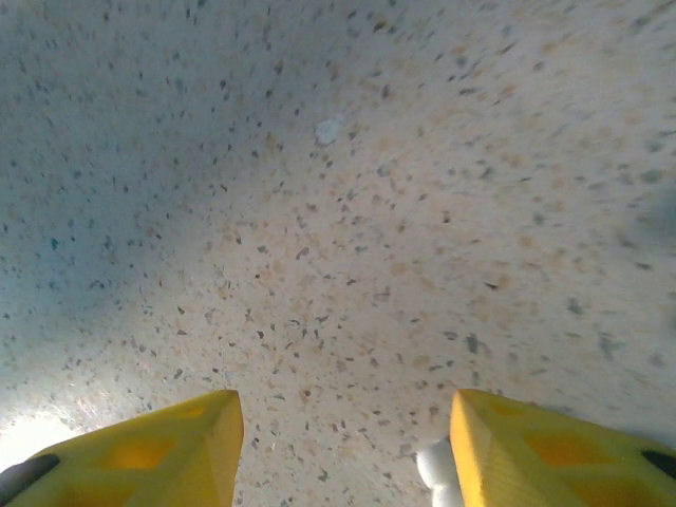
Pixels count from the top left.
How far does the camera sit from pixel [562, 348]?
about 10.3 cm
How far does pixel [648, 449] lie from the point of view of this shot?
about 6.3 cm
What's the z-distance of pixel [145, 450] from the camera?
about 7.2 cm
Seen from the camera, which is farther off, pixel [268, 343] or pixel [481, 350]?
pixel [268, 343]
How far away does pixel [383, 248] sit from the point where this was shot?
about 11.7 cm
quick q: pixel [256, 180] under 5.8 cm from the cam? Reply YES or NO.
NO
